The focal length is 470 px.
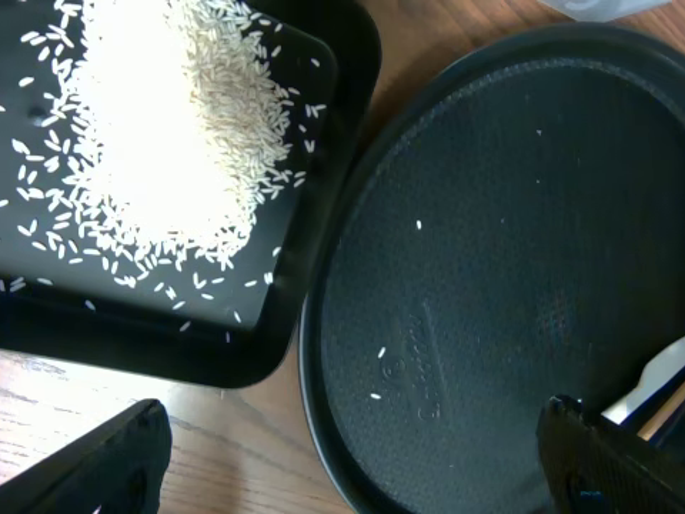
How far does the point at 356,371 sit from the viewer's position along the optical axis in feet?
0.92

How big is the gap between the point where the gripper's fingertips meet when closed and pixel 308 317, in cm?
16.2

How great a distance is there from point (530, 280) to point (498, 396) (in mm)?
82

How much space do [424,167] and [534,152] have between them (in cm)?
7.6

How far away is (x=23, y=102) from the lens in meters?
0.21

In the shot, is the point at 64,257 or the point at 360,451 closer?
the point at 64,257

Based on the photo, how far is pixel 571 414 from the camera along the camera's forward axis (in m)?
0.08

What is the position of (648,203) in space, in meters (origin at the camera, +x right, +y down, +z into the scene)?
(0.215, -0.038, 0.317)

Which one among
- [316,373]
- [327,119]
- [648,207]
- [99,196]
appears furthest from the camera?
[648,207]

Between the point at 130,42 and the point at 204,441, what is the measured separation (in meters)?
0.21

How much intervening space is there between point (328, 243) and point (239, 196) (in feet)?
0.18

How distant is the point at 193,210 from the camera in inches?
9.35

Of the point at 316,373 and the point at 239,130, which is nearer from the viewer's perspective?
the point at 239,130

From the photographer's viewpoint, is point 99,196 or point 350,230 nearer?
point 99,196

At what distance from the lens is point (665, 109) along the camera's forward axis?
307 mm

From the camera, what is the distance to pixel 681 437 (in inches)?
14.37

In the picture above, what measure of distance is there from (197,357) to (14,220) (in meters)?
0.11

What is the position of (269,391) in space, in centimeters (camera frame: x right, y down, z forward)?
(-4.2, 7.8, 26.9)

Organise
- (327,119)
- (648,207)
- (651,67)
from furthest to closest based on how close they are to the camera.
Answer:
(648,207), (651,67), (327,119)

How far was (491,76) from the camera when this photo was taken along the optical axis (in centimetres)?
26.4

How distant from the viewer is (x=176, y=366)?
0.23 m

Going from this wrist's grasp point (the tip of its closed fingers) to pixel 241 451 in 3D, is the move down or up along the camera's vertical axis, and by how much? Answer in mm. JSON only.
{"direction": "down", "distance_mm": 80}

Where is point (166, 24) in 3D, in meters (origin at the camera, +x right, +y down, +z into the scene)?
(-0.083, -0.109, 0.219)

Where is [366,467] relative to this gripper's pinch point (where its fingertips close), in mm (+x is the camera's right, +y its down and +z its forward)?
(13, 100, 198)

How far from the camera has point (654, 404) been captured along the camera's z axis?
1.158ft

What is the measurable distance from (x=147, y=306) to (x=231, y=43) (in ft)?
0.45

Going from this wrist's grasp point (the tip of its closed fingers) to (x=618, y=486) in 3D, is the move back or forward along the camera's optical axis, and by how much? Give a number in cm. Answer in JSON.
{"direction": "back", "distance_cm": 2.7}
